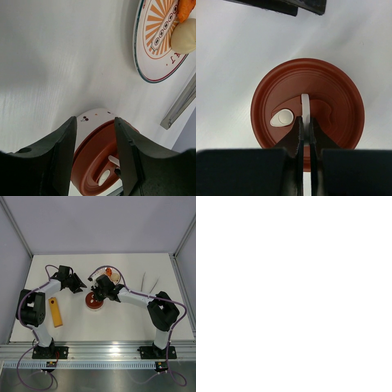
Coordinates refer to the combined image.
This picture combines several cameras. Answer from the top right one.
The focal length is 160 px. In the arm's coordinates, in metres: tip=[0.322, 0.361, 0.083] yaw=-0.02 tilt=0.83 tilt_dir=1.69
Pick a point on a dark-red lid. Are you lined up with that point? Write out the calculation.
Dark-red lid: pixel (340, 98)
Spot straight below the gripper: (315, 111)
Offset right in the image ≈ 0.030 m
Offset up in the image ≈ 0.021 m
Image right, in the arm's axes = (cos(yaw), sin(yaw)) = (cos(-0.02), sin(-0.02)) = (1.000, -0.020)
Image up, in the arm's axes = (-sin(yaw), cos(yaw)) = (0.020, 1.000)
Move = offset right * image right + offset up * image up = 0.030 * (1.000, -0.020) + 0.021 * (0.020, 1.000) = (0.030, 0.020) m
New position = tip + move = (0.322, 0.361) + (0.030, 0.020) = (0.352, 0.381) m
Length of the move = sqrt(0.030^2 + 0.020^2) = 0.036 m
Lined up (within 0.02 m)? 0.036 >= 0.02, so no
